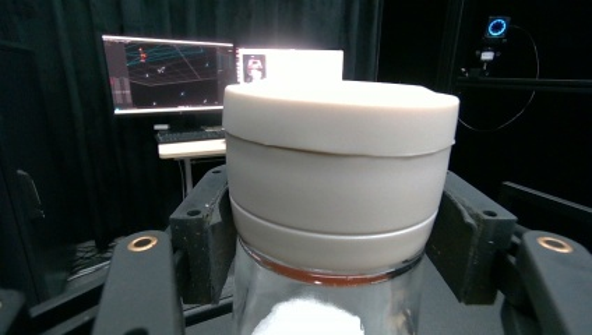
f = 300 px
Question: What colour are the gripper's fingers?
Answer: The gripper's fingers are black.

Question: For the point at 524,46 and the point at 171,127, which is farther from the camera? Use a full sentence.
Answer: Of the point at 524,46 and the point at 171,127, the one farther from the camera is the point at 171,127.

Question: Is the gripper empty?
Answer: No, it's holding a jar.

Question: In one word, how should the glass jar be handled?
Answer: Gently

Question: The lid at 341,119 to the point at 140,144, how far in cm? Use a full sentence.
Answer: The distance separating the lid at 341,119 and the point at 140,144 is roughly 207 cm.

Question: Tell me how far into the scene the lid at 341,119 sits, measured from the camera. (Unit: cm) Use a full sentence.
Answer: Looking through the camera, the lid at 341,119 is about 5 cm away.

